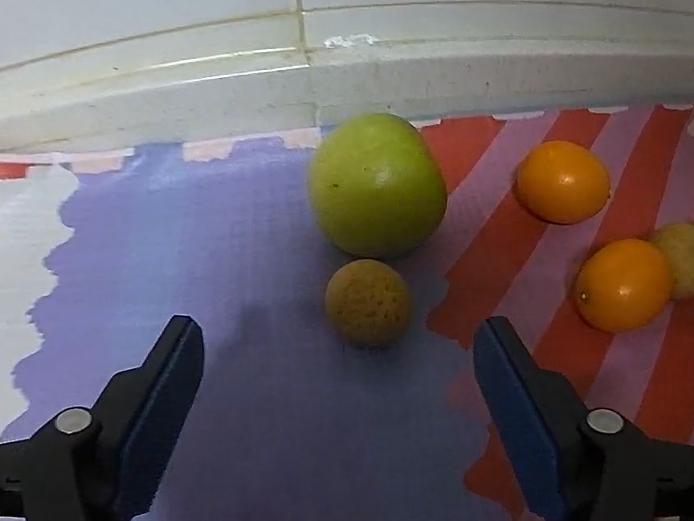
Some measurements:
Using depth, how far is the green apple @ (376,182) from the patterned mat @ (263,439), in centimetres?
A straight line from the green apple @ (376,182) to the patterned mat @ (263,439) would be 8.5 cm long.
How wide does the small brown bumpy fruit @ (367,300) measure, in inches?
The small brown bumpy fruit @ (367,300) has a width of 1.0 in.
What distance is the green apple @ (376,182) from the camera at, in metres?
Seen from the camera, the green apple @ (376,182) lies at a depth of 0.151 m.
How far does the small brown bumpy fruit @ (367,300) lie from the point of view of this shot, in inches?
The estimated depth of the small brown bumpy fruit @ (367,300) from the camera is 5.5 in.
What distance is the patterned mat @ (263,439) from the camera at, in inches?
From the viewpoint of this photo, the patterned mat @ (263,439) is 5.1 in away.
